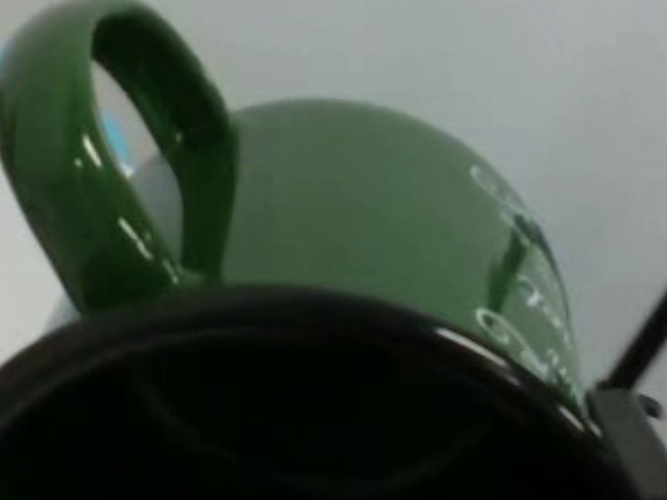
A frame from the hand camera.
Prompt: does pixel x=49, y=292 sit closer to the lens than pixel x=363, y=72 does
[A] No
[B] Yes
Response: [B]

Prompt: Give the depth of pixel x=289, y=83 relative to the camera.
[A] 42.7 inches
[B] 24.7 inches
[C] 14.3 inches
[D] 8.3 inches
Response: [A]

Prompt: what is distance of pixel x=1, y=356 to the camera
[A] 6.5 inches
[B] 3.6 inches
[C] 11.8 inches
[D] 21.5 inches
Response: [D]

